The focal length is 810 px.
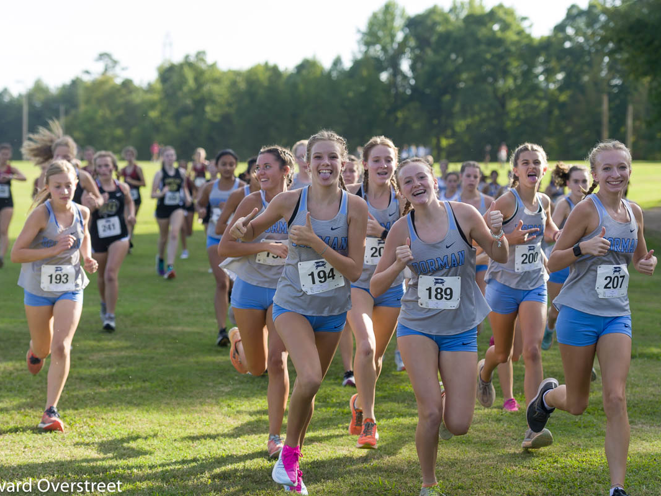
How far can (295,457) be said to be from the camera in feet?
15.7

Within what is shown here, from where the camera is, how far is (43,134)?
10188 mm

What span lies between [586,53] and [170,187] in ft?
218

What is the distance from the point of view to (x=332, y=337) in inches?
198

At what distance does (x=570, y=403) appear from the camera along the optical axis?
4.98m

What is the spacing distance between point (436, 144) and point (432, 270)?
245 feet

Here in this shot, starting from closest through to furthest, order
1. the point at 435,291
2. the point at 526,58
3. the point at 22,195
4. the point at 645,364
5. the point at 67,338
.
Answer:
the point at 435,291, the point at 67,338, the point at 645,364, the point at 22,195, the point at 526,58

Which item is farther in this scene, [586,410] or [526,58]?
[526,58]

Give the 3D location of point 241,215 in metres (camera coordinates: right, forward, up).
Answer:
(-0.64, 5.83, 0.23)

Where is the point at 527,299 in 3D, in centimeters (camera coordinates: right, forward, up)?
(150, 615, -39)

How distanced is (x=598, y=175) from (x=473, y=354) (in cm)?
138

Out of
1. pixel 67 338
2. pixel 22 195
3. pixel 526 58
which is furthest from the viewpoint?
pixel 526 58

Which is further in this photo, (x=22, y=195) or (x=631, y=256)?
(x=22, y=195)

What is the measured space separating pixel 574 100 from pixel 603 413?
70.6 meters

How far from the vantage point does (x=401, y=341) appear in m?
4.73

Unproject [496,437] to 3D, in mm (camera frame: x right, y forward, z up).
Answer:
(1215, 5923, -1388)

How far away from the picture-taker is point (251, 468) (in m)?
5.21

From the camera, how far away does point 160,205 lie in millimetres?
14027

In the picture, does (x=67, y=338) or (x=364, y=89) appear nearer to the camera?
(x=67, y=338)

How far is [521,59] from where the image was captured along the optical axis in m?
73.8

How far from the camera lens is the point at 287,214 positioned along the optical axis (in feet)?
16.3

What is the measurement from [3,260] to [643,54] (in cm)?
1555

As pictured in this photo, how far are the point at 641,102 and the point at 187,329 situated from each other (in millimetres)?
65559
